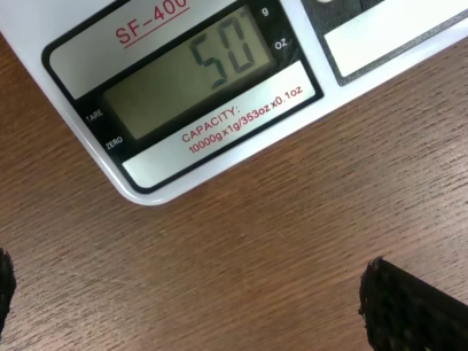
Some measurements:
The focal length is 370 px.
**If you measured the display with a tape, what would you get along its longest side?**
4.9 cm.

**Along the viewing direction, how far away is the display?**
11.1 cm.

**Edge to edge, how wide is the display?**
1.7 cm.

**How far into the scene is the scale, counting from the camera?**
10.9 cm.

